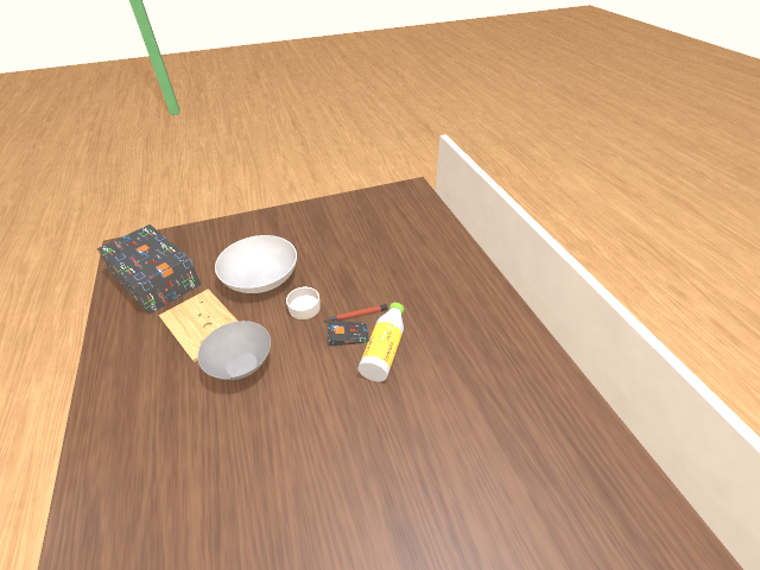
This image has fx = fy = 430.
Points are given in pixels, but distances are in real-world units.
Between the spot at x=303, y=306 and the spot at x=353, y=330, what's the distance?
130 mm
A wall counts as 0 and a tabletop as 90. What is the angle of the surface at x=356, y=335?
76 degrees
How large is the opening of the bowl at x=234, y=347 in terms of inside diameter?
130 mm
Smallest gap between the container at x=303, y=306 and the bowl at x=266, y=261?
32 mm
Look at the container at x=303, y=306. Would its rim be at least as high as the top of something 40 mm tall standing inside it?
No
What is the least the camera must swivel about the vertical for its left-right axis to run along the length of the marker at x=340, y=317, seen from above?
16 degrees
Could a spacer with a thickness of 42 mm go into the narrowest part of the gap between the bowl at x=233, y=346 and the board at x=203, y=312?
No
